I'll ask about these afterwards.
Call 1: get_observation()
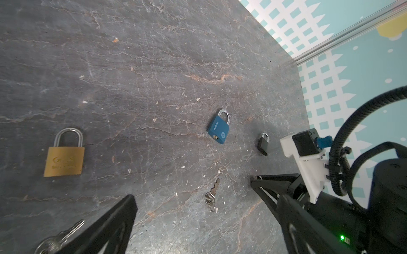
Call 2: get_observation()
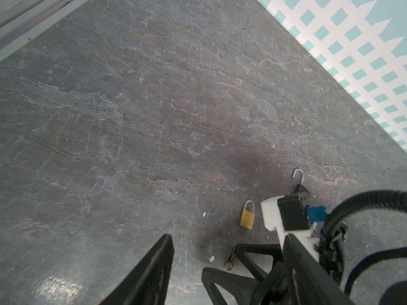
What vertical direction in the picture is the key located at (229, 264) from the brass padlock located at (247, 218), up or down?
Down.
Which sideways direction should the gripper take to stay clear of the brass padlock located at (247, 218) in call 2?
Left.
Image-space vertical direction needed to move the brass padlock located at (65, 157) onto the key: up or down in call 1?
Down.
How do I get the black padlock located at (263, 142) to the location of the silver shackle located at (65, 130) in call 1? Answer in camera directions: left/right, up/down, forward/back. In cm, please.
Left by 27.6 cm, up by 3.7 cm, back by 19.9 cm.
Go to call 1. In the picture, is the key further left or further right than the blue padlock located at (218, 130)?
Left.
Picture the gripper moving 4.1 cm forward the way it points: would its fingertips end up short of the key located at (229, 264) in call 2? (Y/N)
Y.
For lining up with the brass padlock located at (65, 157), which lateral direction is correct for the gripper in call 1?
Left.
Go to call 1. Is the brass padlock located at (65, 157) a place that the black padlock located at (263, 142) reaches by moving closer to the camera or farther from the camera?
Closer.
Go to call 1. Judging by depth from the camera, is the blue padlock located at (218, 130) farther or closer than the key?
Farther.
